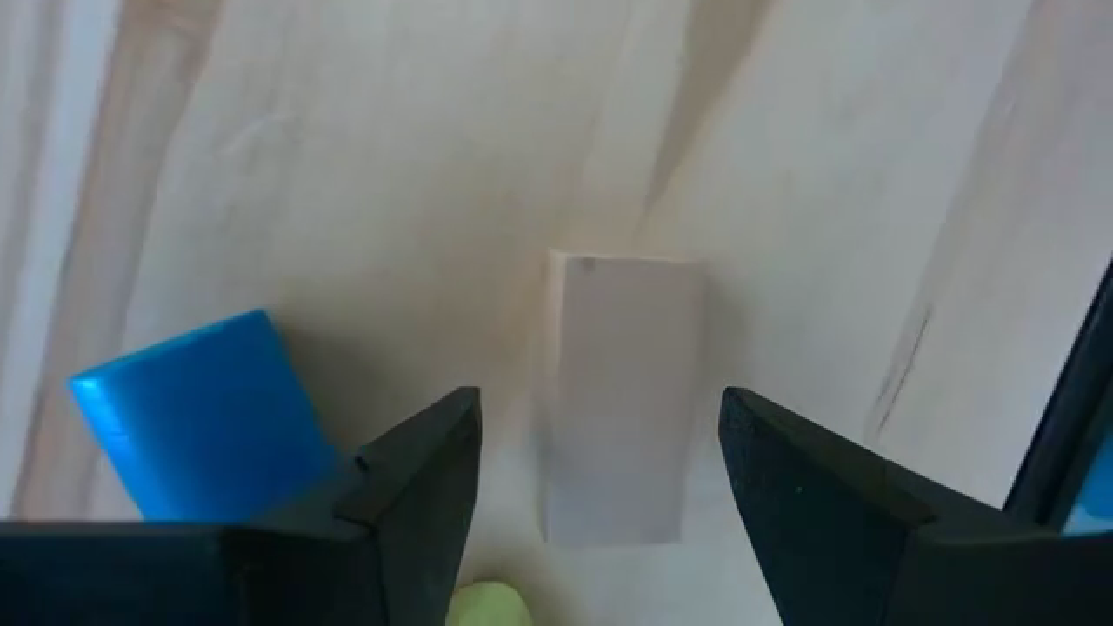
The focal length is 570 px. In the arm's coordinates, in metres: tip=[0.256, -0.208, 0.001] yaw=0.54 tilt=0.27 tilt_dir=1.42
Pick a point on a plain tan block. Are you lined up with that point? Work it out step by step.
Plain tan block: at (621, 399)
Where the gripper would land: (600, 401)
Gap right in the picture: about 0.005 m
Gap up in the picture: about 0.001 m
Picture right, in the arm's axes = (cos(yaw), sin(yaw)) = (cos(0.54), sin(0.54)) = (0.858, 0.514)
Picture up, in the arm's axes = (-sin(yaw), cos(yaw)) = (-0.514, 0.858)
Move = gap right * picture right + gap up * picture up = 0.005 * (0.858, 0.514) + 0.001 * (-0.514, 0.858) = (0.004, 0.003) m
New position = tip + move = (0.256, -0.208) + (0.004, 0.003) = (0.260, -0.205) m
Length of the move = sqrt(0.004^2 + 0.003^2) = 0.005 m
Lined up (within 0.02 m)? 0.005 < 0.02, so yes
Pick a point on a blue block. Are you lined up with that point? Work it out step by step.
Blue block: at (199, 418)
Where the gripper would land: (600, 401)
Gap right in the picture: about -0.072 m
Gap up in the picture: about 0.005 m (measured in the arm's xy plane; from this camera angle, the point appears below the landing spot)
Picture right, in the arm's axes = (cos(yaw), sin(yaw)) = (cos(0.54), sin(0.54)) = (0.858, 0.514)
Picture up, in the arm's axes = (-sin(yaw), cos(yaw)) = (-0.514, 0.858)
Move = gap right * picture right + gap up * picture up = -0.072 * (0.858, 0.514) + 0.005 * (-0.514, 0.858) = (-0.064, -0.033) m
New position = tip + move = (0.256, -0.208) + (-0.064, -0.033) = (0.192, -0.241) m
Length of the move = sqrt((-0.064)^2 + (-0.033)^2) = 0.072 m
Lined up (within 0.02 m)? 0.072 >= 0.02, so no
